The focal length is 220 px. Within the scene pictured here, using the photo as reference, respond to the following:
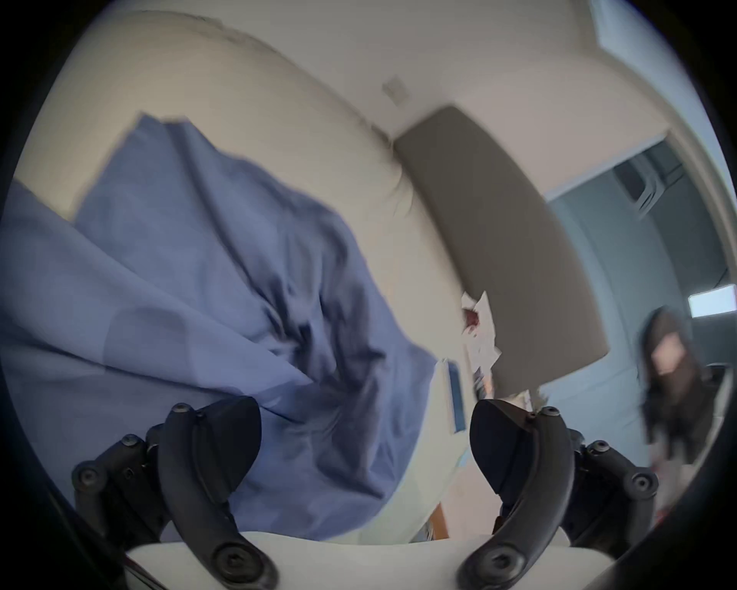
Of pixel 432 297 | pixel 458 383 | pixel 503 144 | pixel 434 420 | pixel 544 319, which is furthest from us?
pixel 503 144

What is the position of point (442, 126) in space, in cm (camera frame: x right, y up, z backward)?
(41.6, 96.9, -95.7)

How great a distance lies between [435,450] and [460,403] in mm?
163

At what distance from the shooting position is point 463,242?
0.85 m

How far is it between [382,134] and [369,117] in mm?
153

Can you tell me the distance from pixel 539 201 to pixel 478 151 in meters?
0.39

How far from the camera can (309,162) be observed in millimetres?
327

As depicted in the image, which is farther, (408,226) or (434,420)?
(408,226)

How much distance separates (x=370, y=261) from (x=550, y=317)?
70.2cm

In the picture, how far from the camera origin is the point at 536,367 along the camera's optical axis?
607 millimetres

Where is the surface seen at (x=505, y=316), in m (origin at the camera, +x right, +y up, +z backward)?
(0.506, -0.075, -0.707)

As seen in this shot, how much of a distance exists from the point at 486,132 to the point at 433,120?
1.175 ft

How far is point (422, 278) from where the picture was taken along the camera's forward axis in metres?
0.54

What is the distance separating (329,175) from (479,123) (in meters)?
1.13

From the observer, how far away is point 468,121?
33.77 inches

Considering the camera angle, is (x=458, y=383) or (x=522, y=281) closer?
(x=458, y=383)

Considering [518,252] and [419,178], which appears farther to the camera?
[419,178]

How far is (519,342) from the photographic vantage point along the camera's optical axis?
664mm

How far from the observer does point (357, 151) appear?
561 millimetres

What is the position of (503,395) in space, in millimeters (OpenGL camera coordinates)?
(501, -369, -663)

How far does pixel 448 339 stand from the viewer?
1.721 ft

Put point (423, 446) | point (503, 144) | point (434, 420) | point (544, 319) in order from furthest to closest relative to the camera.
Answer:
point (503, 144)
point (544, 319)
point (434, 420)
point (423, 446)

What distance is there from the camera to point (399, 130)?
110.4 cm
